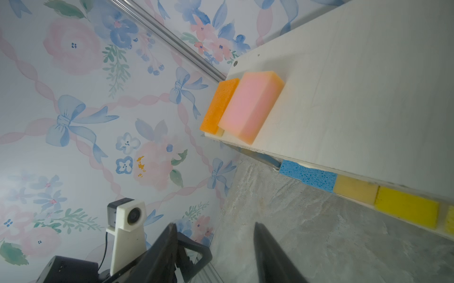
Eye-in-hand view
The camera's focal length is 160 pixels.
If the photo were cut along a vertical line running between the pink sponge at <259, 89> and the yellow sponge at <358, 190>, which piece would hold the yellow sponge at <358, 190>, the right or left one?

right

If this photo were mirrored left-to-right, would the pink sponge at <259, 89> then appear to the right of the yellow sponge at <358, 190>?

yes

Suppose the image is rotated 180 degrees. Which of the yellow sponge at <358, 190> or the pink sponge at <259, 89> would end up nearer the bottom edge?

the pink sponge

